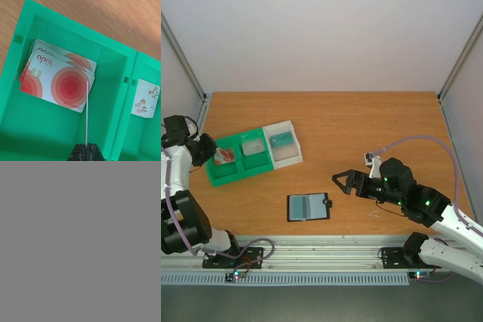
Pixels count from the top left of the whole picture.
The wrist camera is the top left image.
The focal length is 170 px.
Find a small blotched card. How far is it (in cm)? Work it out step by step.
Location: (145, 97)
Edge pixels: (141, 117), (150, 82)
Span in pixels = sqrt((150 - 141)**2 + (117 - 82)**2) = 36 px
Actual span ~ 5.7 cm
Depth = focal length * actual span / span in pixels = 170 * 5.7 / 36 = 26.9 cm
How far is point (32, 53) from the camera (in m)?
0.201
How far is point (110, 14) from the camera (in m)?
0.259
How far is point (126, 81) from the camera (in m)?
0.181
